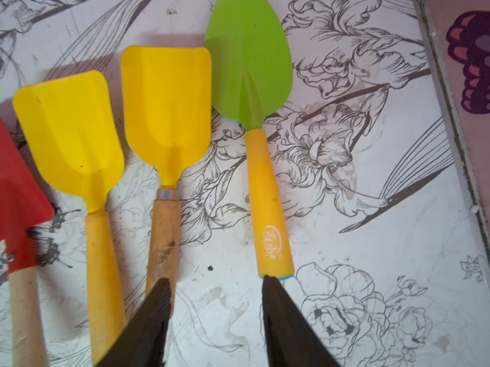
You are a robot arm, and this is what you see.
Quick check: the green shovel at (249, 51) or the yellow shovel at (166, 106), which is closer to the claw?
yellow shovel

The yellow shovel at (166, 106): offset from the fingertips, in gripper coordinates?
43 mm to the left, 46 mm up and 118 mm forward

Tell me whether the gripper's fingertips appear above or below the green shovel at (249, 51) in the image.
below

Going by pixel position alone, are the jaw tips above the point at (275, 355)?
yes

